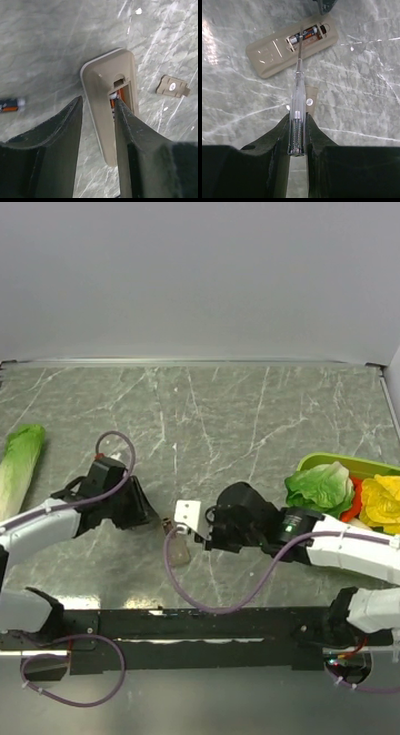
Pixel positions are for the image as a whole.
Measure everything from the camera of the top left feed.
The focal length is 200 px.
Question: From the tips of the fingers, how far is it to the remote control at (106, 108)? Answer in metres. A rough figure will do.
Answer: 0.03

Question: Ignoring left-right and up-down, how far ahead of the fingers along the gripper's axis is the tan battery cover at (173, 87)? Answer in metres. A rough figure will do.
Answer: 0.07

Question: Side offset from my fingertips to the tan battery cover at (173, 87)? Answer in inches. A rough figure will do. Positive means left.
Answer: -3

